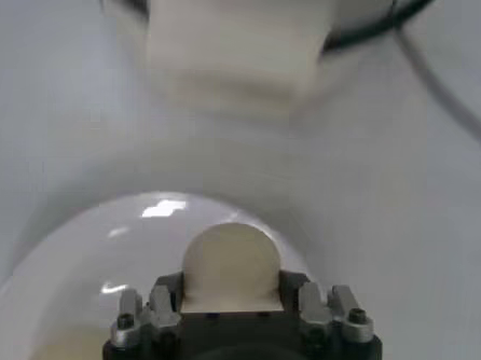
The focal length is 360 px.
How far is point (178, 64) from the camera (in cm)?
18.1
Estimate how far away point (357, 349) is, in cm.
14.8
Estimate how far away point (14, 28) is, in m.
0.371
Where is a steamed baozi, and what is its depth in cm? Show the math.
Pixel: (232, 266)
Edges: (182, 267), (280, 267)
Size in pixels = 280 - 182 = 98 px
Real size ≈ 6.4 cm
Distance from the camera = focal length * real size / size in pixels = 360 * 6.4 / 98 = 23.5 cm
